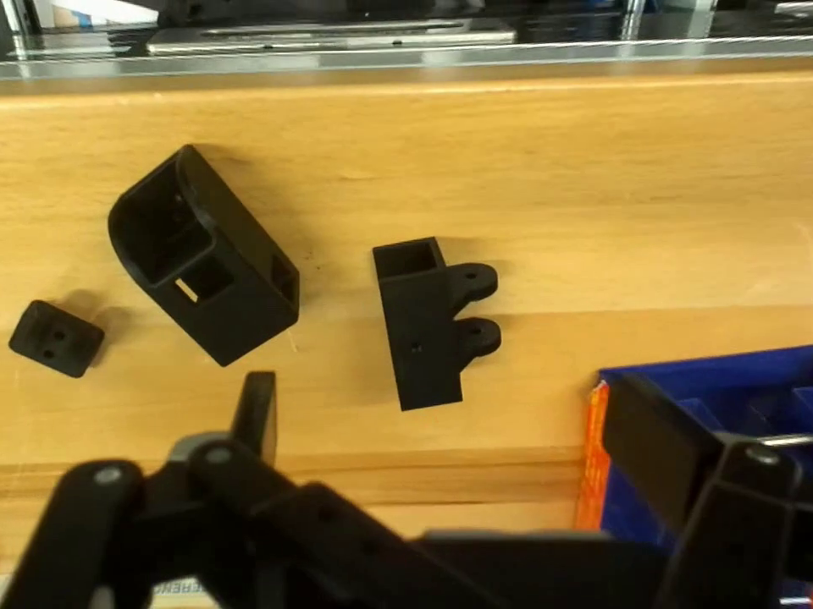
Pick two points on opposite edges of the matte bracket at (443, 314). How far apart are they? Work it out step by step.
Real size ≈ 8.3 cm
Edge pixels: (430, 238), (459, 401)
Size in the image = √((459 - 430)² + (401 - 238)²) = 166 px
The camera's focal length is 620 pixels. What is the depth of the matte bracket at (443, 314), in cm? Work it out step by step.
Distance from the camera = focal length × real size / size in the image = 620 × 8.3 / 166 = 31.0 cm
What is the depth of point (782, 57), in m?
0.29
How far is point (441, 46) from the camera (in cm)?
33.4
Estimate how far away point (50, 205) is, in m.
0.29
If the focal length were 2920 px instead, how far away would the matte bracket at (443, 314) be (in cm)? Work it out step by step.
Distance from the camera = focal length × real size / size in the image = 2920 × 8.3 / 166 = 146.0 cm
